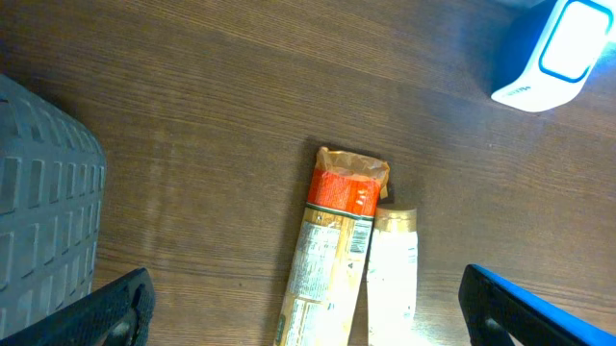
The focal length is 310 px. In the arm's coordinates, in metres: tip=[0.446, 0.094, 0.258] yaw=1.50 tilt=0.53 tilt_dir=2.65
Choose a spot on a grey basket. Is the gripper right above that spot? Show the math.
Grey basket: at (52, 157)
Where the gripper would land: (253, 207)
Error right in the picture: about -0.130 m
Error up in the picture: about 0.045 m
Picture right, in the arm's axes = (cos(yaw), sin(yaw)) = (cos(1.50), sin(1.50)) = (0.071, 0.997)
Picture up, in the arm's axes = (-sin(yaw), cos(yaw)) = (-0.997, 0.071)
Move = error right * picture right + error up * picture up = -0.130 * (0.071, 0.997) + 0.045 * (-0.997, 0.071) = (-0.054, -0.126) m
Target = tip + move = (0.446, 0.094) + (-0.054, -0.126) = (0.392, -0.032) m
Distance to move = sqrt((-0.054)^2 + (-0.126)^2) = 0.137 m
Lined up (within 0.02 m)? 0.137 >= 0.02, so no
